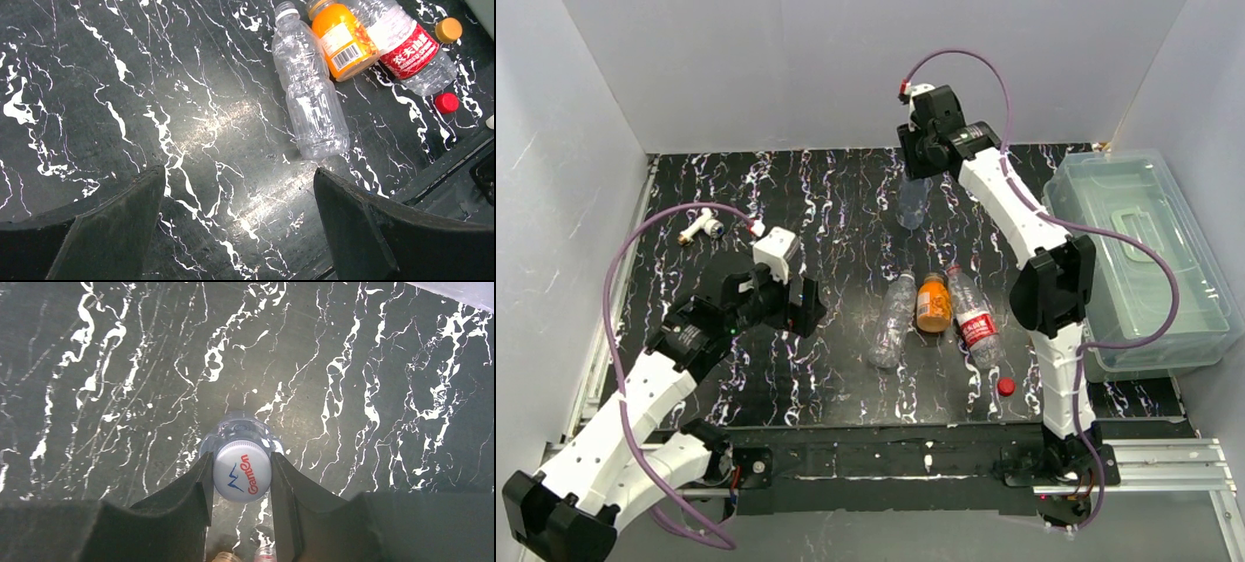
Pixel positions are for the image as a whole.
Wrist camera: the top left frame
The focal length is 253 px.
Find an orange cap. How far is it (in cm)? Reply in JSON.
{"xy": [448, 29], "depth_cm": 40.8}
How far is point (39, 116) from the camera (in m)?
0.296
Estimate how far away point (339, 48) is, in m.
0.320
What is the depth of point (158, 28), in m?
0.336
